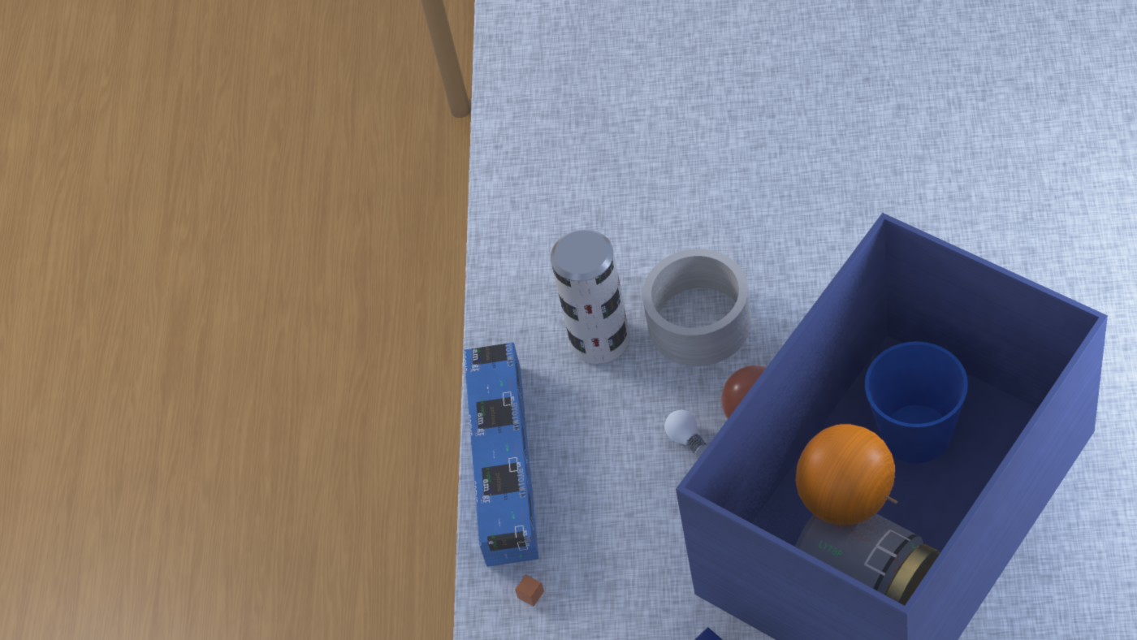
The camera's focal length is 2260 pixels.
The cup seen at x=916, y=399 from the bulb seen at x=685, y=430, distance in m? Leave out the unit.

0.20

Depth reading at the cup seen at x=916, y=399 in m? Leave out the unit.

1.90

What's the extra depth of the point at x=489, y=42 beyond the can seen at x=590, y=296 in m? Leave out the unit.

0.32

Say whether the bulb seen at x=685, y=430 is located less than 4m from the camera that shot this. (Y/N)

Y

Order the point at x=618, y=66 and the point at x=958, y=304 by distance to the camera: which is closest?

point at x=958, y=304

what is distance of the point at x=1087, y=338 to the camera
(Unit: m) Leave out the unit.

1.73

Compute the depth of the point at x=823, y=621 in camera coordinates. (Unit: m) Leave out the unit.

1.72

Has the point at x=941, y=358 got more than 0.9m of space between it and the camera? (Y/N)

Y

